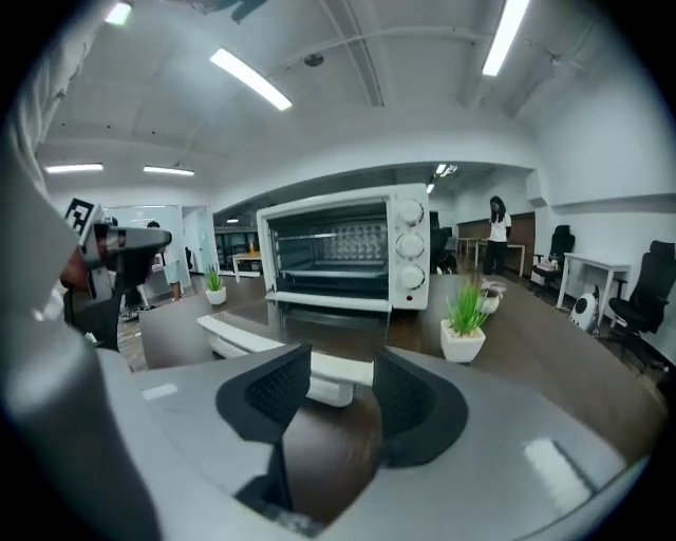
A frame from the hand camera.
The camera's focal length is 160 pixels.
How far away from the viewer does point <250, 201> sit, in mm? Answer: Approximately 3570 mm.
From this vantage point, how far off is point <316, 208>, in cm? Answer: Estimated at 34.4 cm.
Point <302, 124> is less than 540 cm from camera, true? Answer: yes
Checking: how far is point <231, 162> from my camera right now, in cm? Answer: About 323.0 cm from the camera.
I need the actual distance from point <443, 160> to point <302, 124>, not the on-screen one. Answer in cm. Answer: They're about 265.1 cm apart.
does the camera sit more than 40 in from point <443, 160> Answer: yes
